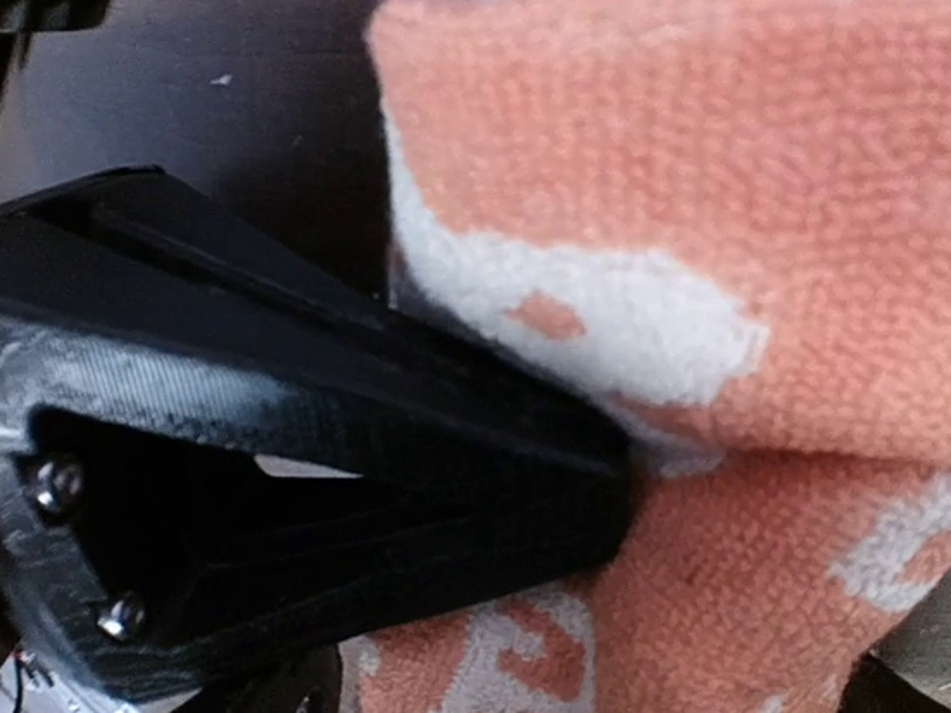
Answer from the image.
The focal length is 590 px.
The Euclidean distance from the gripper fingertips to the orange towel at [753, 195] is 84 mm.
